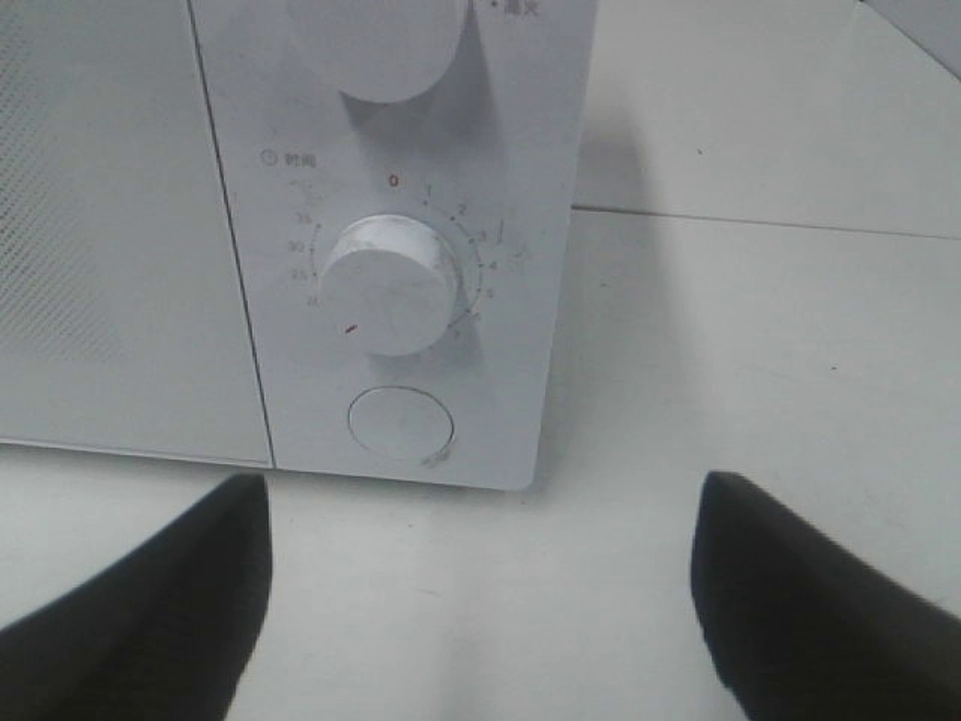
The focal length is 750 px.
Q1. Exceeds 8 cm in width: the timer knob at [388, 277]?
[A] No [B] Yes
A1. A

